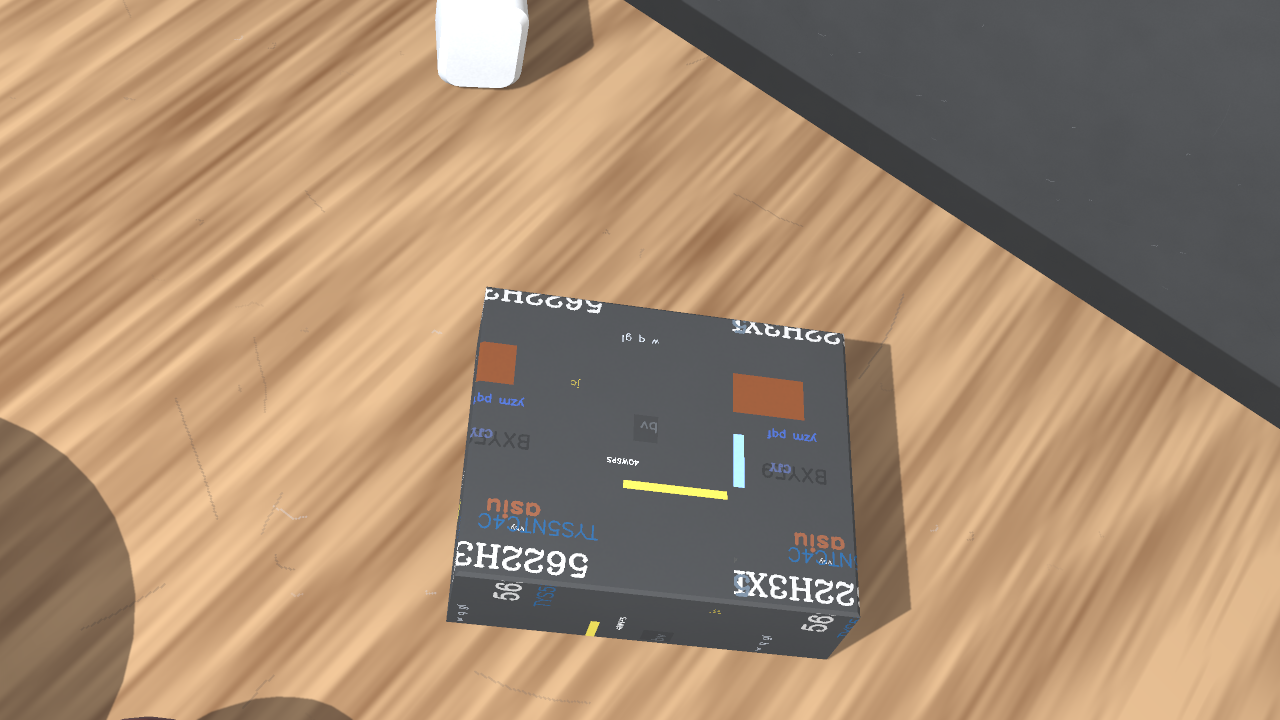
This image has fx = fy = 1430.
- Not the pixel distance, the real one: how far is pixel 549,456 from pixel 676,619?
1. 0.07 meters
2. 0.02 meters
3. 0.03 meters
4. 0.05 meters
- 4. 0.05 meters
- I'd like the distance from the camera to the box at 656,479.
1. 0.17 meters
2. 0.60 meters
3. 0.32 meters
- 3. 0.32 meters
- Depth estimate for pixel 237,164, please.
1. 0.77 meters
2. 1.57 meters
3. 3.20 meters
4. 0.38 meters
- 4. 0.38 meters
- distance camera pixel 549,456
1. 0.89 meters
2. 0.53 meters
3. 0.32 meters
- 3. 0.32 meters
- Range to pixel 770,636?
1. 0.32 meters
2. 0.08 meters
3. 0.04 meters
4. 0.16 meters
- 1. 0.32 meters
- depth from camera for pixel 1199,255
1. 1.65 meters
2. 0.78 meters
3. 0.37 meters
- 2. 0.78 meters
- Give the depth of pixel 676,619 relative to the camera.
1. 0.51 meters
2. 0.31 meters
- 2. 0.31 meters
- What's the depth of pixel 1083,516 in this frame?
1. 0.62 meters
2. 0.37 meters
- 2. 0.37 meters
